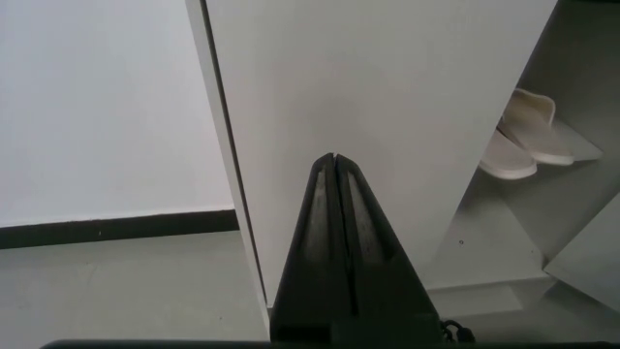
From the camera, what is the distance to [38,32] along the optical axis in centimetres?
43.6

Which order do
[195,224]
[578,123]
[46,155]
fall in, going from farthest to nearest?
[195,224] → [46,155] → [578,123]

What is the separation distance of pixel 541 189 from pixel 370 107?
469 millimetres

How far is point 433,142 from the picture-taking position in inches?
10.92

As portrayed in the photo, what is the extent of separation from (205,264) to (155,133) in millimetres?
296

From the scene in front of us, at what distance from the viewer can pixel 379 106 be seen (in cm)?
24.2

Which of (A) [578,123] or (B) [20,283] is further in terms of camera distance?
(B) [20,283]

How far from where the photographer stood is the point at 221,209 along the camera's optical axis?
2.287 ft

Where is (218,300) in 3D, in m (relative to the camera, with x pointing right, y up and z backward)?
(-0.179, -0.242, -0.628)

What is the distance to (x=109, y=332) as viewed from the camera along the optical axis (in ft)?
1.891

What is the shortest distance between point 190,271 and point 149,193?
0.607 ft

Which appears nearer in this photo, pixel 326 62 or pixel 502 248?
pixel 326 62

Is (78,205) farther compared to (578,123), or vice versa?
(78,205)

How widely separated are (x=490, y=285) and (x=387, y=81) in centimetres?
45.4

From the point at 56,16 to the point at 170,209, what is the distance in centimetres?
38.9

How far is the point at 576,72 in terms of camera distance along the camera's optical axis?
46.2 cm

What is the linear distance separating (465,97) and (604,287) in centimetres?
42.7

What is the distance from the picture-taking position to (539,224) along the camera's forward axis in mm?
549

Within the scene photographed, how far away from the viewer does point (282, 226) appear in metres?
0.306

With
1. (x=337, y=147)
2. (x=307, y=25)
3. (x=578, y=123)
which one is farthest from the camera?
(x=578, y=123)

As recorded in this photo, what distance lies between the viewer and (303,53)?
20.6 centimetres

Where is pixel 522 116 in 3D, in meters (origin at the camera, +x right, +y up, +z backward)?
(0.305, 0.088, -0.447)

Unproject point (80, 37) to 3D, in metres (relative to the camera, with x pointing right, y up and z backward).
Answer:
(-0.320, 0.199, -0.442)
